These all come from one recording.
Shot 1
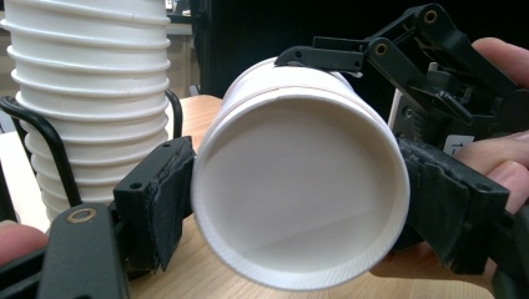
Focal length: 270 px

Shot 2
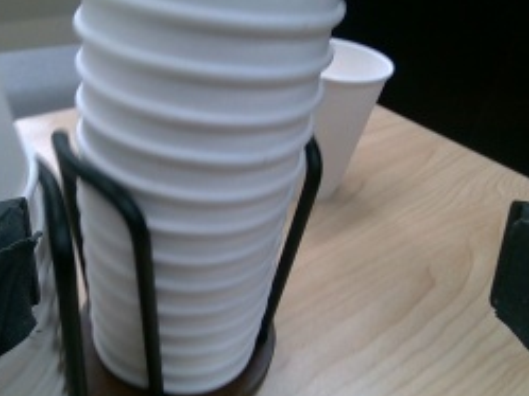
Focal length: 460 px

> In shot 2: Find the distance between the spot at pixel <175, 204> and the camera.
0.147 m.
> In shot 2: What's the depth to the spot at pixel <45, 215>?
Approximately 0.128 m.
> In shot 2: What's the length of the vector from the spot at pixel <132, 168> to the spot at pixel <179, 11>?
0.051 m or so.
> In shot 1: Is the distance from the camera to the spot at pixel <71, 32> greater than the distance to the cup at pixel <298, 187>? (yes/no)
Yes.
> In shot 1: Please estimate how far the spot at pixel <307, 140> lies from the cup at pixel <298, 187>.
About 0.014 m.
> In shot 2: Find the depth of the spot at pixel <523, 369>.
It's 0.273 m away.
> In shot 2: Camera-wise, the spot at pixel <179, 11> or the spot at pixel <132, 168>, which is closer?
Going with the spot at pixel <179, 11>.
